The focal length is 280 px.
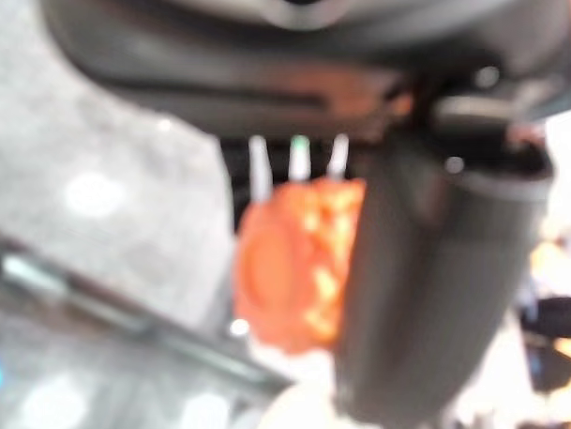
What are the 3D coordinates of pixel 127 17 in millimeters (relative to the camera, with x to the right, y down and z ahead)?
(-22, -28, 43)

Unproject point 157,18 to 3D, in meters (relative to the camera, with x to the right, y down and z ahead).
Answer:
(-0.018, -0.027, 0.042)

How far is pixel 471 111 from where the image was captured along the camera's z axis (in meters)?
0.050

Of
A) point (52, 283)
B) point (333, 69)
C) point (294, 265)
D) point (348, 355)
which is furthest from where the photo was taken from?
point (52, 283)

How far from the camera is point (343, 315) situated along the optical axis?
80 mm

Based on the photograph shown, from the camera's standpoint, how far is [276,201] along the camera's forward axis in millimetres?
134

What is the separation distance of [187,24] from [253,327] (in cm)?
12.2

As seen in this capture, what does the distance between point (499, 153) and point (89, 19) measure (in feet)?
0.229

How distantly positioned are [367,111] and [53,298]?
0.243 m

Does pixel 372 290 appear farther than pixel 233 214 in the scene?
No

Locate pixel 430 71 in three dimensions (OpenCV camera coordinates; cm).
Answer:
(2.5, -2.4, 4.8)

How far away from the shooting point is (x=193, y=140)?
0.625m

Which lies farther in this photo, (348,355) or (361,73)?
(348,355)

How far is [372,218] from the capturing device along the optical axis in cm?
6.2

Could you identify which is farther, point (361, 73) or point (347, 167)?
point (347, 167)

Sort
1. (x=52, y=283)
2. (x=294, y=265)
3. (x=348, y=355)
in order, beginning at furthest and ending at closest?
(x=52, y=283) → (x=294, y=265) → (x=348, y=355)

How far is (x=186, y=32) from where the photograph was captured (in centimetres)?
4.3

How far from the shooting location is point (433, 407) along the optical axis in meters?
0.070

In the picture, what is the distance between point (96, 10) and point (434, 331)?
0.080m

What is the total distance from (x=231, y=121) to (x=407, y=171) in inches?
1.74

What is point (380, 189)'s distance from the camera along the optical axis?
59mm

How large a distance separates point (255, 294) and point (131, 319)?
0.522 feet

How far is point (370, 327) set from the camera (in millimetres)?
67
